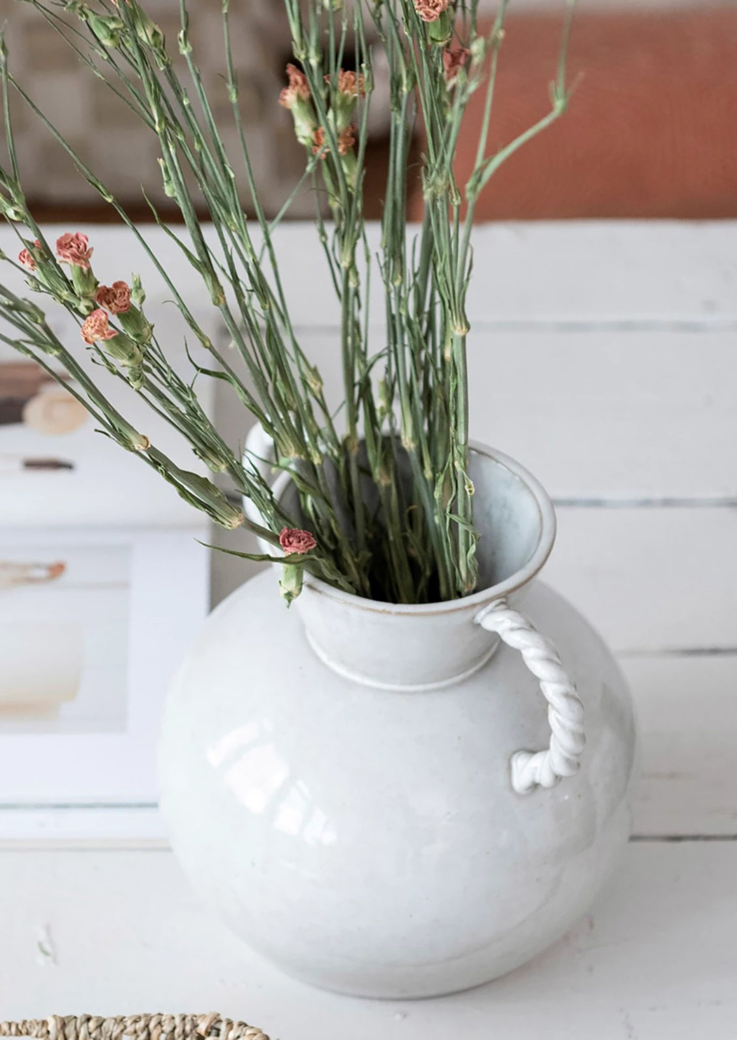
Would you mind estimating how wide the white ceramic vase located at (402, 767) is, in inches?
The white ceramic vase located at (402, 767): about 8.5 inches.

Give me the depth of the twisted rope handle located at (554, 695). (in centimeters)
About 71.9 centimeters from the camera.

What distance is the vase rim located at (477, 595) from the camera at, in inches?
The vase rim located at (477, 595) sits about 28.5 inches away.

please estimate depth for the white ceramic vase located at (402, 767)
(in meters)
0.763 meters or so.

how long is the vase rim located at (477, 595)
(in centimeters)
Approximately 11.2 centimeters.

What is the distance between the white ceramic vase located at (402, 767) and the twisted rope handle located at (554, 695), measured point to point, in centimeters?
The distance is about 8.6 centimeters.

